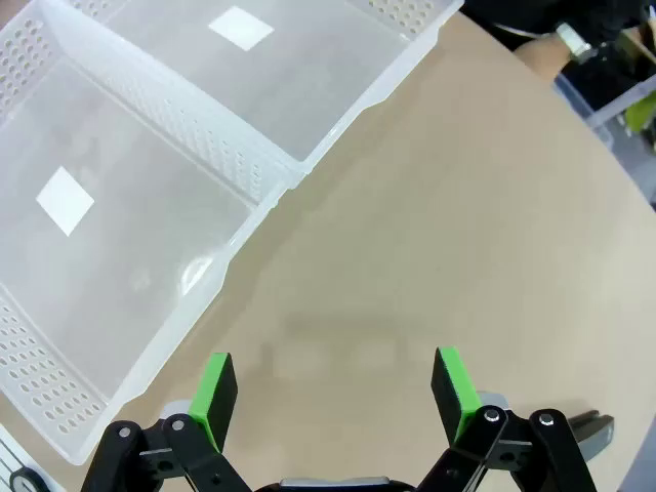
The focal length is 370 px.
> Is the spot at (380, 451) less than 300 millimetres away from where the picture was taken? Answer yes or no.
yes
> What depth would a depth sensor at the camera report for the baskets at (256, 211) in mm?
190
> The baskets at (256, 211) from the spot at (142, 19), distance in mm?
251
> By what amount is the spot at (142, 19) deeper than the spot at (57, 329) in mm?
44
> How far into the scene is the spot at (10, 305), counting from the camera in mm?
215
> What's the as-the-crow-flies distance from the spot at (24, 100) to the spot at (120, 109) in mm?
115
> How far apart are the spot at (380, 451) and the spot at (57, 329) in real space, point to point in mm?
262
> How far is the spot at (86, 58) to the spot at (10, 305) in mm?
211
